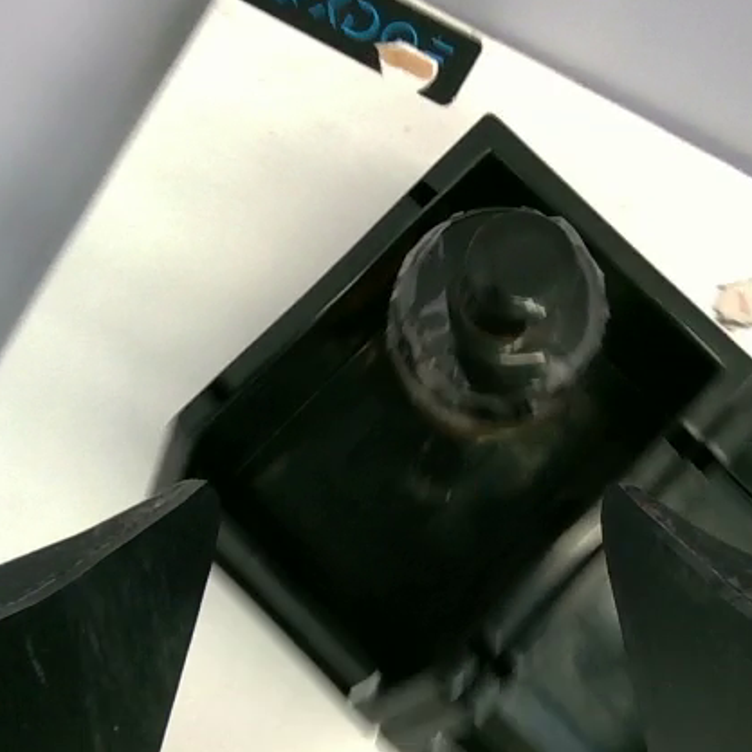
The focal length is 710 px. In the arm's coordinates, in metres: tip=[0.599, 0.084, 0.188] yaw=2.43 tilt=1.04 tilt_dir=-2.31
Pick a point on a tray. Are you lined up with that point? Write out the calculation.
Tray: at (716, 449)
Where the gripper would land if lowered straight down: (403, 514)
Offset right in the picture ≈ 0.100 m
Offset up in the picture ≈ 0.019 m
Picture right, in the arm's axes = (cos(yaw), sin(yaw)) = (cos(2.43), sin(2.43)) = (-0.757, 0.653)
Picture up, in the arm's axes = (-sin(yaw), cos(yaw)) = (-0.653, -0.757)
Move = offset right × picture right + offset up × picture up = 0.100 × (-0.757, 0.653) + 0.019 × (-0.653, -0.757) = (-0.088, 0.051) m
New position = tip + move = (0.599, 0.084) + (-0.088, 0.051) = (0.511, 0.135) m
Length of the move = √((-0.088)² + 0.051²) = 0.102 m
Lined up (within 0.02 m)? 0.102 ≥ 0.02, so no
